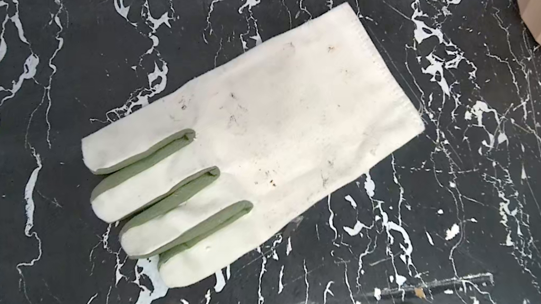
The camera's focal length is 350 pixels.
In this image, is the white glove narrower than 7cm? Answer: nope
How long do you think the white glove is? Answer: 23.6cm
